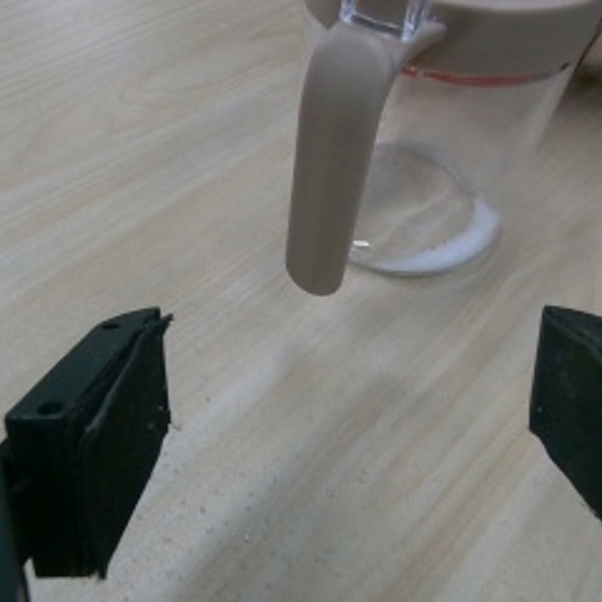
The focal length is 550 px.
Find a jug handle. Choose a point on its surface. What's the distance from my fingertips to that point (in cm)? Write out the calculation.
Where the fingertips would meet: at (355, 337), depth: about 11.4 cm
Jug handle: at (362, 56), depth: about 10.8 cm
Forward = object depth - fingertip depth = 10.8 - 11.4 = -0.6 cm
Right of the fingertips: about 0.1 cm
Down from the fingertips: about -5.6 cm
Straight-line distance = sqrt(forward^2 + right^2 + down^2) = sqrt((-0.6)^2 + 0.1^2 + (-5.6)^2) = 5.6 cm
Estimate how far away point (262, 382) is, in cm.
16.0
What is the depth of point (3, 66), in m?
0.25
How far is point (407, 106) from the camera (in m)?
0.14
